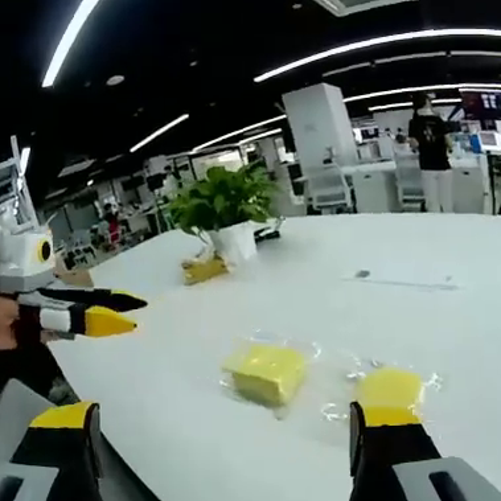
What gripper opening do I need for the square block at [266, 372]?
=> 9.0 centimetres
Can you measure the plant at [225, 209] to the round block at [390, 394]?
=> 70.1 centimetres
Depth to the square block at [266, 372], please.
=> 35.9 centimetres
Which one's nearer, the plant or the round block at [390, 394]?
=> the round block
